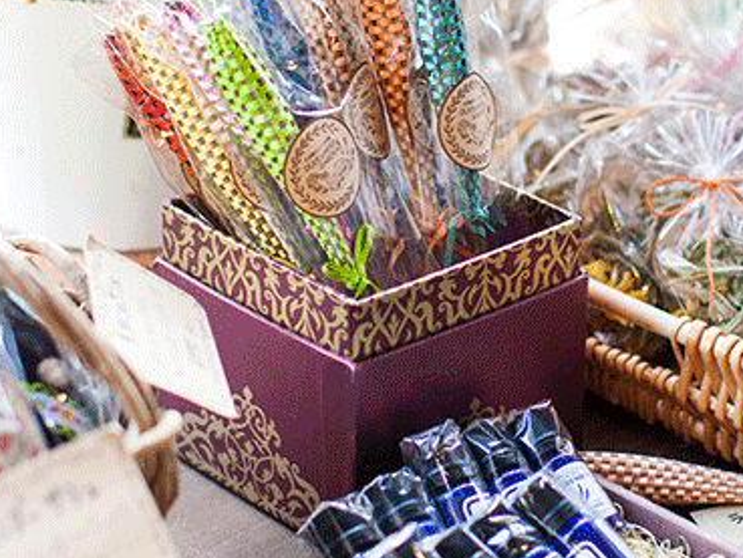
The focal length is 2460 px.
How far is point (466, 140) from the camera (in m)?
1.133
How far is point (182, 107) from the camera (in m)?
1.102
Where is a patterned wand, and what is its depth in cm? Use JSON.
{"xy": [443, 45], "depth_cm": 112.4}
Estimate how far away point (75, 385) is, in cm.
101.5
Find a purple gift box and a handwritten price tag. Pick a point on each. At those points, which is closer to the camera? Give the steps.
Purple gift box: at (373, 353), depth ≈ 109.2 cm
Handwritten price tag: at (49, 548), depth ≈ 90.0 cm
Depths: 90.0 < 109.2
Closer to the camera: handwritten price tag
